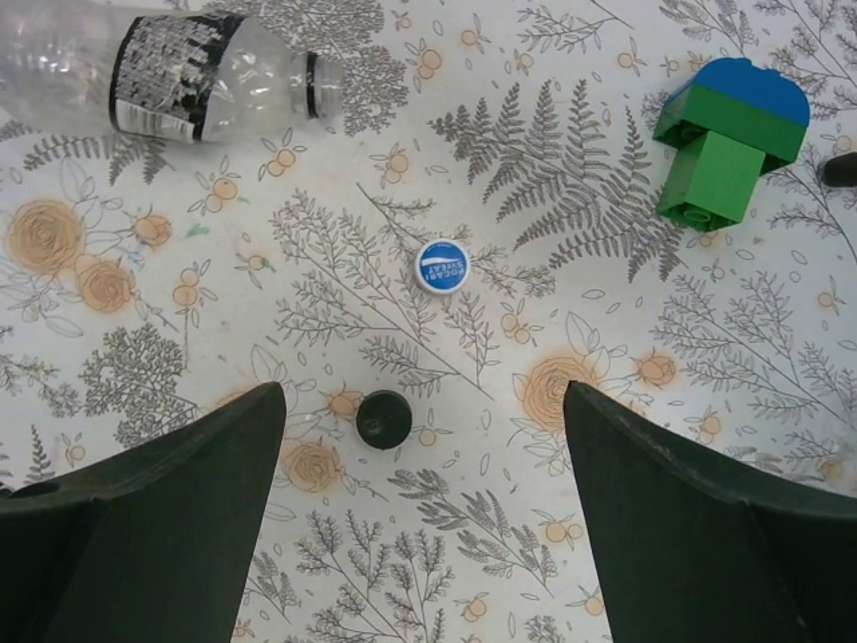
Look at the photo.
- camera range to the blue cap at (442, 261): 0.27 m
- the black round plastic cap at (384, 418) camera depth: 0.27 m
- the blue cap at (442, 261) width (real): 0.03 m
- gripper opening for the black round plastic cap at (384, 418): 0.03 m
- estimated 3D distance, the blue cap at (442, 261) to the black round plastic cap at (384, 418): 0.09 m
